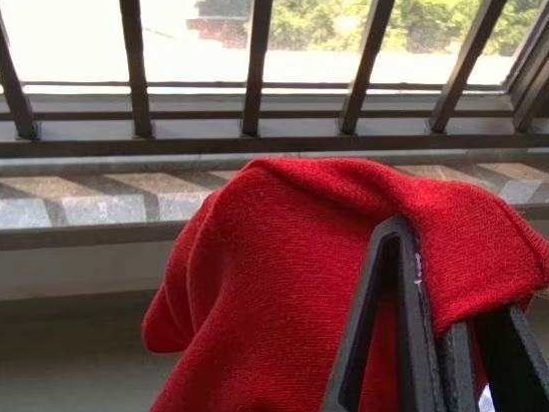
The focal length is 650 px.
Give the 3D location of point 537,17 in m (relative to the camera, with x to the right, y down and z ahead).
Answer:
(0.359, -0.258, 0.868)

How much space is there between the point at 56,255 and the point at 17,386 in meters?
0.24

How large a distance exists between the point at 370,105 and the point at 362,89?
0.09 m

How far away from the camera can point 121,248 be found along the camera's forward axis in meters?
0.88

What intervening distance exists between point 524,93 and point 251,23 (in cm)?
42.8

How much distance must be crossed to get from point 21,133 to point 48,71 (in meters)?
0.08

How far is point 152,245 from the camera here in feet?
2.89

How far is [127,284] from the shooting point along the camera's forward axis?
0.97 m

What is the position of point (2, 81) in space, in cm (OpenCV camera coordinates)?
(-28.4, -12.9, 74.8)

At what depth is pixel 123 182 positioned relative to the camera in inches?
33.48

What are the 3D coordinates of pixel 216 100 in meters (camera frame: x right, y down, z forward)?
(-0.070, -0.133, 0.867)

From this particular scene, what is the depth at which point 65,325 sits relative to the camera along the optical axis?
1028 millimetres

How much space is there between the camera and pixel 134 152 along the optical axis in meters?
0.84

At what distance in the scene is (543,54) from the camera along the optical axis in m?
0.86

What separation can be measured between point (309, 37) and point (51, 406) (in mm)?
629

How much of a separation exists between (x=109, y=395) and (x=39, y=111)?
16.48 inches

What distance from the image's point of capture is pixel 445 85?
845 millimetres

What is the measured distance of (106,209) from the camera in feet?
2.71
